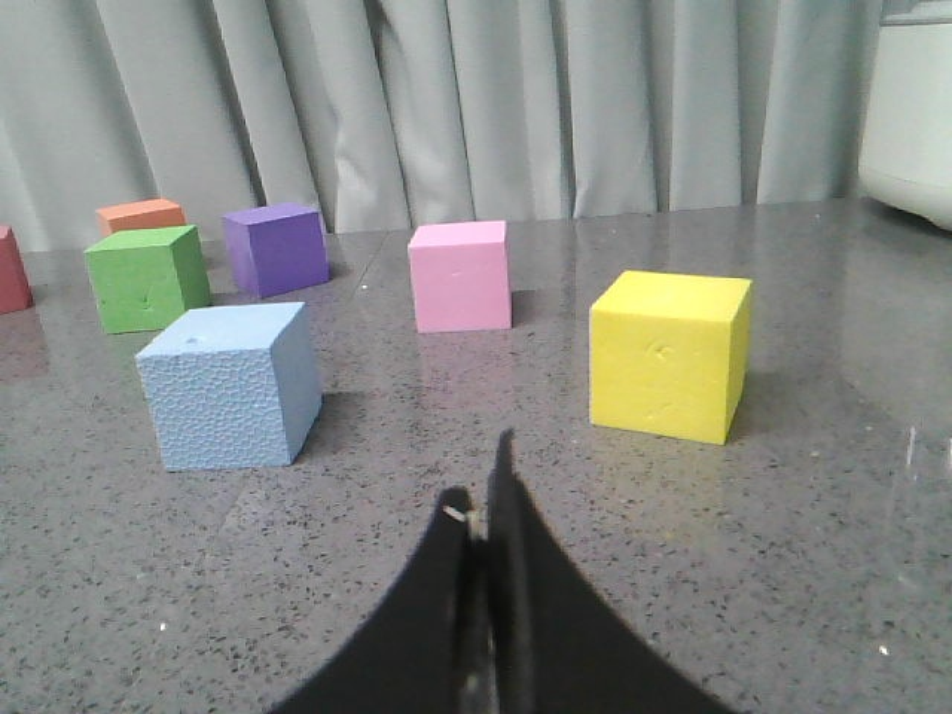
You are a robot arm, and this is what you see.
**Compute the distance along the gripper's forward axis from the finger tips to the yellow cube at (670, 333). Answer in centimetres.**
20

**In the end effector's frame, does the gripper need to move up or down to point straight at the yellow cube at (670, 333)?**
down

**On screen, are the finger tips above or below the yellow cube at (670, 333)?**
below

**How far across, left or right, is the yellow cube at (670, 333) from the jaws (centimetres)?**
right 8

